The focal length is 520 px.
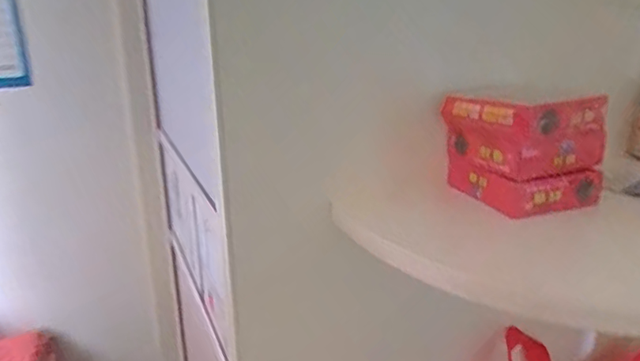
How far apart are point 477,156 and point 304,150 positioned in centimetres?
19.3

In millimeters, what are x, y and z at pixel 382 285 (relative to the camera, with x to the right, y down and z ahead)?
(88, 147, 735)

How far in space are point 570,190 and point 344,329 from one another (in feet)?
1.260

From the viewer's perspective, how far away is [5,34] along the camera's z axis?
58.09 inches

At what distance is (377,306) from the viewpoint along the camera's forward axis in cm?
74.2

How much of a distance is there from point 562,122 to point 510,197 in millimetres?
78

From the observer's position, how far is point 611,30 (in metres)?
0.666

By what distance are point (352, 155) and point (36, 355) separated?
1.411 metres

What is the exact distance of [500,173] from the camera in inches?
18.75

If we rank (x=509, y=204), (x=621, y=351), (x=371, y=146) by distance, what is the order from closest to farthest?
(x=509, y=204)
(x=371, y=146)
(x=621, y=351)

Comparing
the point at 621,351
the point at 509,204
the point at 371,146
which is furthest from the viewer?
the point at 621,351

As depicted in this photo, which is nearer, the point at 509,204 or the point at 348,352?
the point at 509,204

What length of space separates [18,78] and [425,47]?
1441mm

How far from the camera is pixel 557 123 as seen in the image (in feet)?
1.480

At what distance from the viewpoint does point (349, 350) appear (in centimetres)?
74.8

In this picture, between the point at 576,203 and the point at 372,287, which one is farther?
the point at 372,287

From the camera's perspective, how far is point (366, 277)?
2.392 ft

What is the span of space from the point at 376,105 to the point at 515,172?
214 mm

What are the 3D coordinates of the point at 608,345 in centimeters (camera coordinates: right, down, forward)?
(39.4, 22.5, 71.6)

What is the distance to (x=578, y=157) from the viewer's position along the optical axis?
0.482m

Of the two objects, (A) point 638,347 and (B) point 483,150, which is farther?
(A) point 638,347

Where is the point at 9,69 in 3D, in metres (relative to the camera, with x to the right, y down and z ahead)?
(-0.908, -0.324, 1.532)

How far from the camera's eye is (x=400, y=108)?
0.648 m
